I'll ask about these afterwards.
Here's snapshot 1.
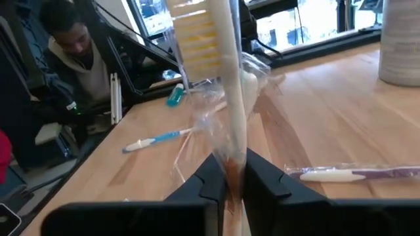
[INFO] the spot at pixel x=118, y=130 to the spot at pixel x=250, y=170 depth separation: 43.8 cm.
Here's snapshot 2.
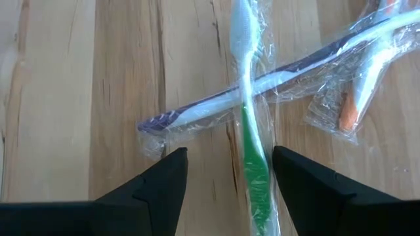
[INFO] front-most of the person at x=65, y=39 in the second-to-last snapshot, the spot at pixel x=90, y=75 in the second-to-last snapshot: The person at x=65, y=39 in the second-to-last snapshot.
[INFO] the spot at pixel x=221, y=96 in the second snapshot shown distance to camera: 10.4 cm.
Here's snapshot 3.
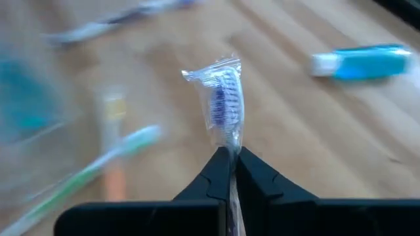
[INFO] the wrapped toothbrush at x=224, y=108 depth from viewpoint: 10.6 cm.
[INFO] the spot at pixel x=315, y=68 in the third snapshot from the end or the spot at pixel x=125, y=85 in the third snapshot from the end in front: The spot at pixel x=315, y=68 in the third snapshot from the end.
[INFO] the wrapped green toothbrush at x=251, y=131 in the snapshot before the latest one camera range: 9.9 cm.
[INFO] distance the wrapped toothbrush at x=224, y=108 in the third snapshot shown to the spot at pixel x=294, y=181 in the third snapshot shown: 12.0 cm.
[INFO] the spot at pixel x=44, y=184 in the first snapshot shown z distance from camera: 36.7 cm.
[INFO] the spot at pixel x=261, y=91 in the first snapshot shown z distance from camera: 47.4 cm.
